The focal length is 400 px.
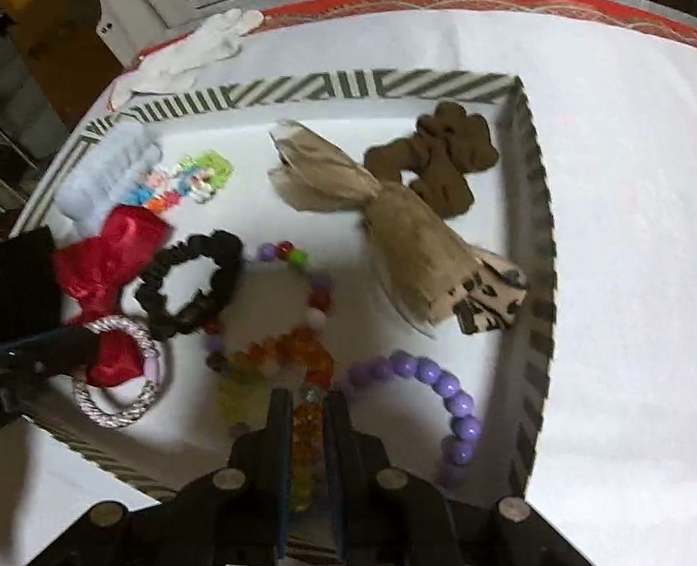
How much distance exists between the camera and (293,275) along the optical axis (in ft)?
0.612

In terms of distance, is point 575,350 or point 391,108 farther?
point 391,108

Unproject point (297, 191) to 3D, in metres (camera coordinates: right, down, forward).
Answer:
(-0.024, -0.045, 0.191)

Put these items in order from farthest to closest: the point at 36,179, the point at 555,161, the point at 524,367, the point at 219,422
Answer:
the point at 36,179 > the point at 555,161 > the point at 219,422 > the point at 524,367

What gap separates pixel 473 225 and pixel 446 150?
0.038 meters

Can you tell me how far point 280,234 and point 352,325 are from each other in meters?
0.065

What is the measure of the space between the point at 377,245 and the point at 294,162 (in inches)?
2.20

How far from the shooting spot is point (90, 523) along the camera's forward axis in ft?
0.178

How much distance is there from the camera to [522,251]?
157 mm

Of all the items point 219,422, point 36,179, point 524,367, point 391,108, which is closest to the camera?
point 524,367

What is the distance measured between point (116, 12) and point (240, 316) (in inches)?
35.39

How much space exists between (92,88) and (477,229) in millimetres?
1078

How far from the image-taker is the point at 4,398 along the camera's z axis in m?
0.087

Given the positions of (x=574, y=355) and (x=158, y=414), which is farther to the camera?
(x=158, y=414)

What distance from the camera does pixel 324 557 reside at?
0.097 metres

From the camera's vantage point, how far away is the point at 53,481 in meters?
0.156

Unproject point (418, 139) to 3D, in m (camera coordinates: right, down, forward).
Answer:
(0.036, -0.071, 0.188)

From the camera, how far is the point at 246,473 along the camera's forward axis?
0.080 m

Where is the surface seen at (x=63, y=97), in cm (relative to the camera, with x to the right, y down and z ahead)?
(-75.4, -52.5, 78.5)

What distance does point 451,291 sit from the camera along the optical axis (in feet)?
0.448

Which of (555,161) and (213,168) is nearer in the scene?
(555,161)

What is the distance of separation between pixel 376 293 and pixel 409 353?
0.031m

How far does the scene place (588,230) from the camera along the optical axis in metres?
0.168
